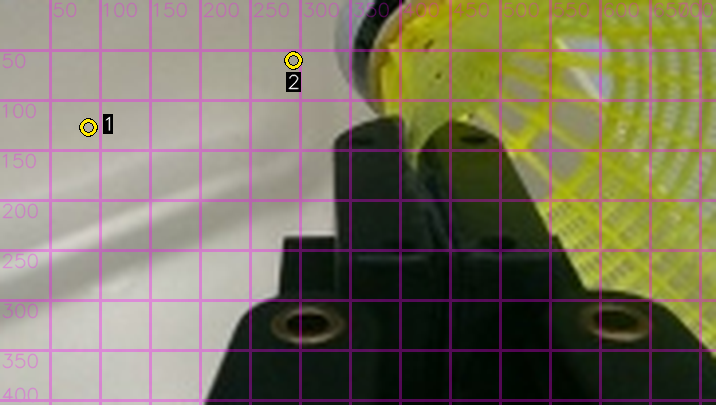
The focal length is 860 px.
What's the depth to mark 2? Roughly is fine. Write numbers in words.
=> eleven inches
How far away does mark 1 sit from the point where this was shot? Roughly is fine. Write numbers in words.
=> eleven inches
